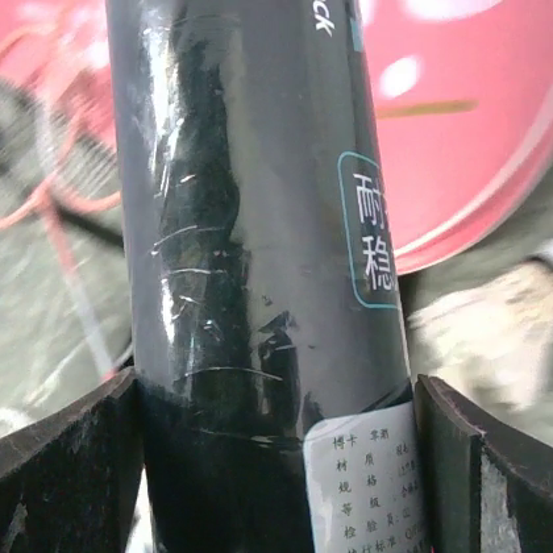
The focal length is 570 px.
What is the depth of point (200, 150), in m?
0.116
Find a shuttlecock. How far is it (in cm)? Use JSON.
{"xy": [487, 329], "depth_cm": 28.1}
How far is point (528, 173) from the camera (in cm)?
25.0
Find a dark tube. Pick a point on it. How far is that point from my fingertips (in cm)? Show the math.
Where the fingertips would meet: pixel (288, 385), depth ≈ 14.9 cm
Dark tube: pixel (294, 552), depth ≈ 10.8 cm
Ahead = object depth − fingertip depth = 10.8 − 14.9 = -4.1 cm
Right of the fingertips ≈ 0.3 cm
Down from the fingertips ≈ 2.6 cm
Straight-line distance = √(ahead² + right² + down²) = √((-4.1)² + 0.3² + 2.6²) = 4.9 cm
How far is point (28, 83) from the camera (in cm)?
59.2
